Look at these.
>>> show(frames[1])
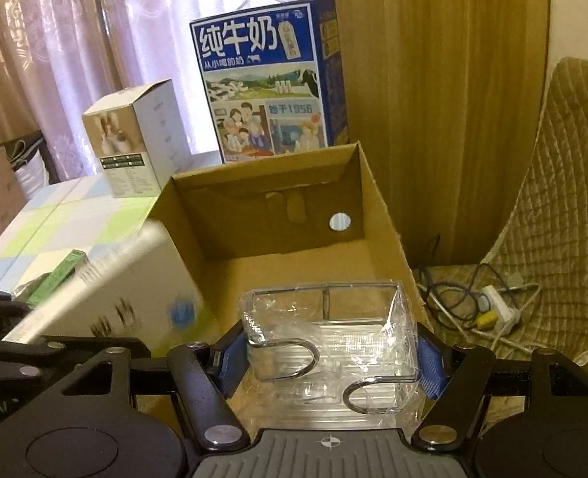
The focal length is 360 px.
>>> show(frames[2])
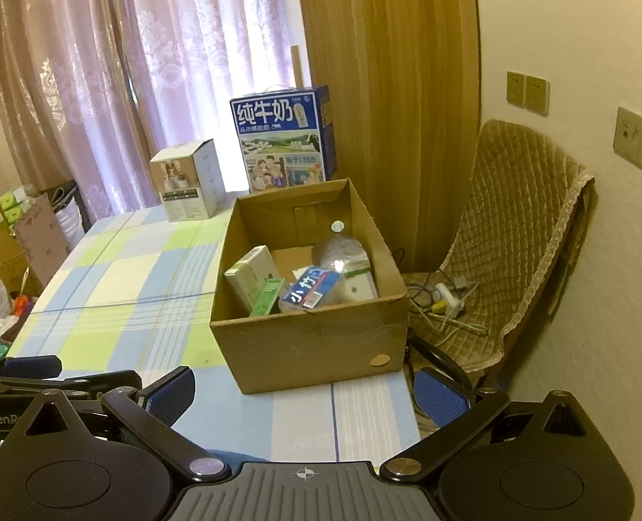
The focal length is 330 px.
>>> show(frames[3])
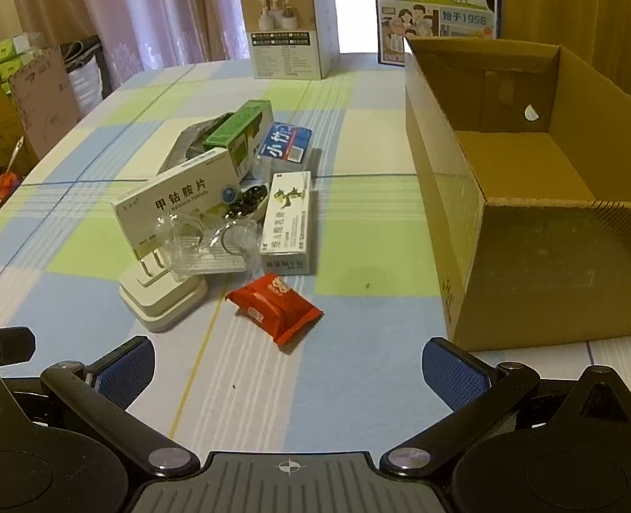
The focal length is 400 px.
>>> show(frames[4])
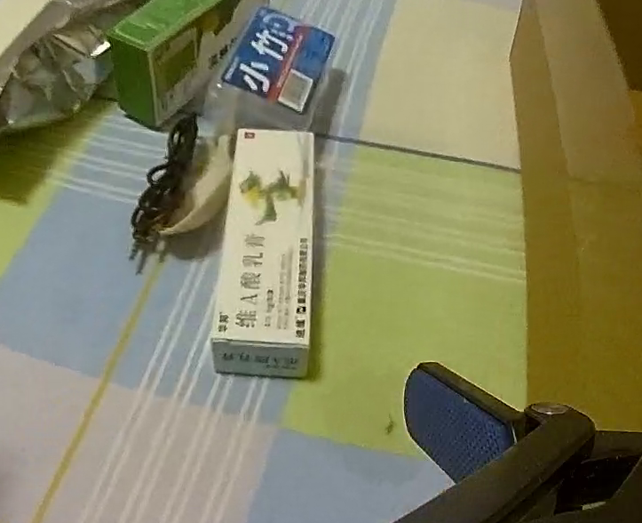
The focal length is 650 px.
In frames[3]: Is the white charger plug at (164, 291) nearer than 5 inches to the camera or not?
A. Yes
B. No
B
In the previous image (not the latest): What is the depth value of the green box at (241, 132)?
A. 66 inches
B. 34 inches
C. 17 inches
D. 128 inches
C
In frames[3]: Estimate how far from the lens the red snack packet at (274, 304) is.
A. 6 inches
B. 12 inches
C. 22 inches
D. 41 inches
B
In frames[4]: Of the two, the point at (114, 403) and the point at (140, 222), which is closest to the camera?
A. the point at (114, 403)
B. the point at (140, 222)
A
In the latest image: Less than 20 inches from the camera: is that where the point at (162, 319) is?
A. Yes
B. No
A
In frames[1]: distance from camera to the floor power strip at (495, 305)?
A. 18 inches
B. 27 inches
B
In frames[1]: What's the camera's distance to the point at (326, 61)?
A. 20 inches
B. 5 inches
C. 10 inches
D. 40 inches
A
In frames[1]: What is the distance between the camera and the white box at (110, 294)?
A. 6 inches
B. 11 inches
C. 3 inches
A
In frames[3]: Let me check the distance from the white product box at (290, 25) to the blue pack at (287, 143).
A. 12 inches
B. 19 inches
A
